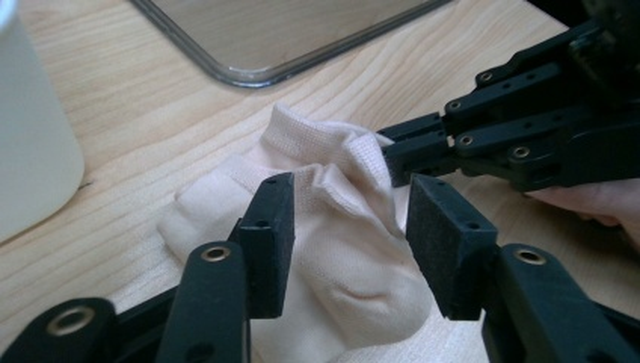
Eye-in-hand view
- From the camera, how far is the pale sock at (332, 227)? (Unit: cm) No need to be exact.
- It's roughly 12cm from the lens.
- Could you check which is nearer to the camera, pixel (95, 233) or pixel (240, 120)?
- Pixel (95, 233) is closer.
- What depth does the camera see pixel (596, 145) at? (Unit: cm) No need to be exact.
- Roughly 11cm from the viewpoint.
